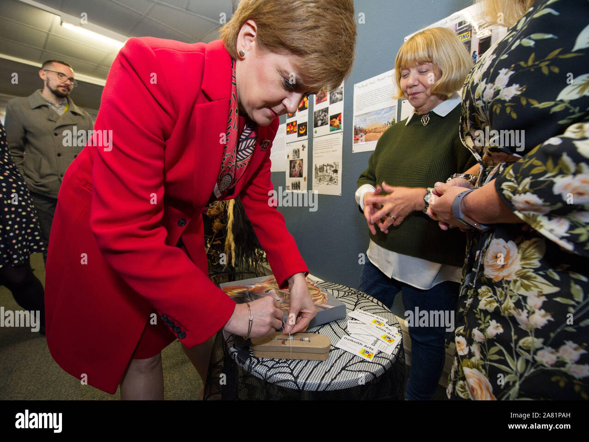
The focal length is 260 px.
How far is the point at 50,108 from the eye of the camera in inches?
81.6

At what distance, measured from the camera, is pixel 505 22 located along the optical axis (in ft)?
2.10

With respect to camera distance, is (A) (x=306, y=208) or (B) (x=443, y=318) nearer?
(B) (x=443, y=318)

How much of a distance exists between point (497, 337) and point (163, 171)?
71cm

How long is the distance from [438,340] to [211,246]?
1637mm

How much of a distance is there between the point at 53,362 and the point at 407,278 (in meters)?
2.23

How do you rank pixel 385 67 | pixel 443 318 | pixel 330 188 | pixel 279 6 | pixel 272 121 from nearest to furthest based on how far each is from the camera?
pixel 279 6
pixel 272 121
pixel 443 318
pixel 385 67
pixel 330 188

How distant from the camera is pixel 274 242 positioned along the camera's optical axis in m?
0.85

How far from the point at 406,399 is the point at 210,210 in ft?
5.53

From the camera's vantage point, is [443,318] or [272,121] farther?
[443,318]

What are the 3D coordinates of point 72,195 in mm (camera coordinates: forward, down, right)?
(580, -56, -494)

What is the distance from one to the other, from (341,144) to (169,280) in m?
1.66

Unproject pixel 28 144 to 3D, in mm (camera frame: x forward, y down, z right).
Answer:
(2067, -609, -2108)

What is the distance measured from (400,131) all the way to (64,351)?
1368mm

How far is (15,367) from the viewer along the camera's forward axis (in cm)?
162

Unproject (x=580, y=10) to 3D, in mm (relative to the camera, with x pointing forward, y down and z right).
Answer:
(400, -319, 433)

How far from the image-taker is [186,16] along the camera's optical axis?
2.82 metres

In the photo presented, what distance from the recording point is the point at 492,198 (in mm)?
491

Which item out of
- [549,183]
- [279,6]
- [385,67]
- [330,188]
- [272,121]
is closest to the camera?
[549,183]

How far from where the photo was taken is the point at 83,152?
2.01ft

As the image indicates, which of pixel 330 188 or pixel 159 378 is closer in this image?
pixel 159 378

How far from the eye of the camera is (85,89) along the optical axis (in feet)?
18.3

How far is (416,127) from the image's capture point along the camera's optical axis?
1112 mm
